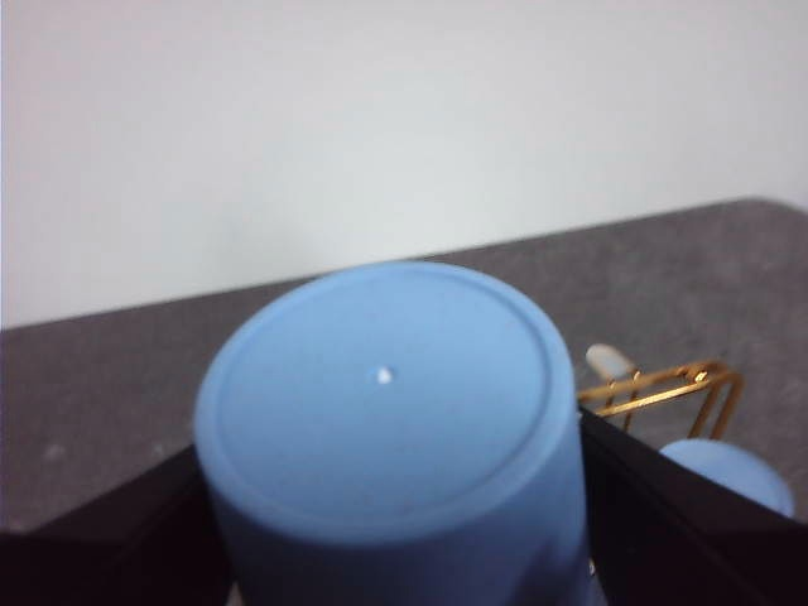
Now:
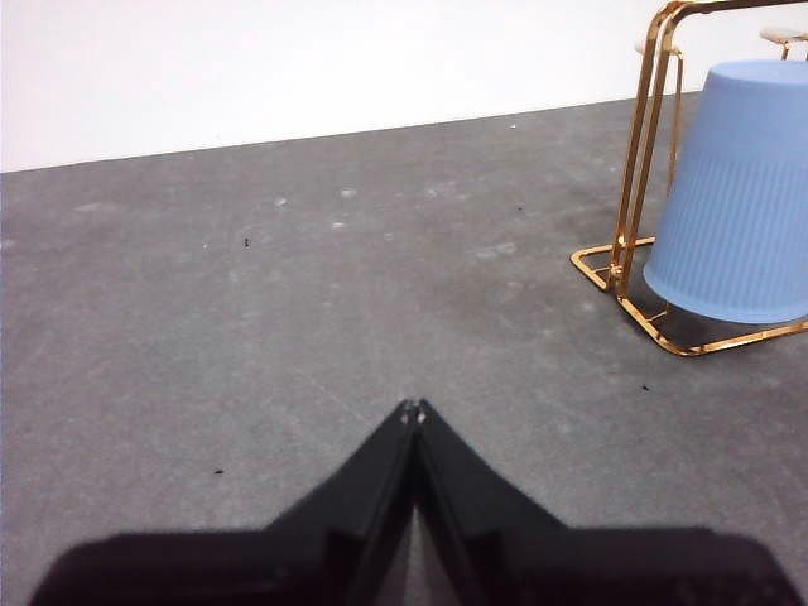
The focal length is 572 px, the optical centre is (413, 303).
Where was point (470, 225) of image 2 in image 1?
hidden
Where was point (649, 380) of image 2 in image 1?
out of view
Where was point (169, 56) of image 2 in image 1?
out of view
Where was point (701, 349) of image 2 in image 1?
out of view
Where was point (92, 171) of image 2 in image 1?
out of view
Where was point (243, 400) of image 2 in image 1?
out of view
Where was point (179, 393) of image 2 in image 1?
out of view
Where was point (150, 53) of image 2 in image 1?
out of view
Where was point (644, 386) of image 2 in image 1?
out of view
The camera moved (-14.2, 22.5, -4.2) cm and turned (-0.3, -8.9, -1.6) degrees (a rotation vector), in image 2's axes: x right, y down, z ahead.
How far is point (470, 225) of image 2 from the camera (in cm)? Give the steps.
In image 1: hidden, so can't triangulate
Depth: about 48.6 cm
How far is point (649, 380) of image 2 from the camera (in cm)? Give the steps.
In image 1: out of view, so can't triangulate
Depth: about 31.3 cm
